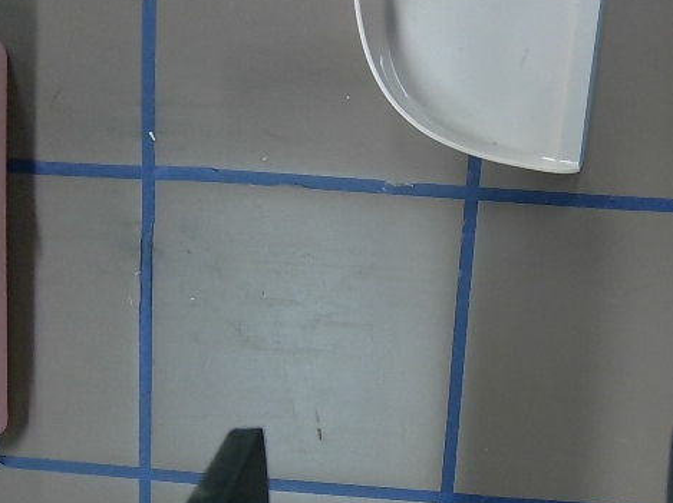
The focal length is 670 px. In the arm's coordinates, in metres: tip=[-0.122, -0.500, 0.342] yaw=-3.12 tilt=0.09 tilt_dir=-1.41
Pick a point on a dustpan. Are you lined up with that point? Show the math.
Dustpan: at (479, 36)
Where the gripper would land: (451, 283)
Offset right in the picture ≈ 0.023 m
Offset up in the picture ≈ 0.176 m
Picture right, in the arm's axes = (cos(yaw), sin(yaw)) = (cos(-3.12), sin(-3.12)) = (-1.000, -0.022)
Picture up, in the arm's axes = (-sin(yaw), cos(yaw)) = (0.022, -1.000)
Move = offset right · picture right + offset up · picture up = 0.023 · (-1.000, -0.022) + 0.176 · (0.022, -1.000) = (-0.019, -0.177) m
Goal = tip + move = (-0.122, -0.500) + (-0.019, -0.177) = (-0.141, -0.677) m
Length of the move = √((-0.019)² + (-0.177)²) = 0.178 m
Lined up (within 0.02 m)? 0.178 ≥ 0.02, so no
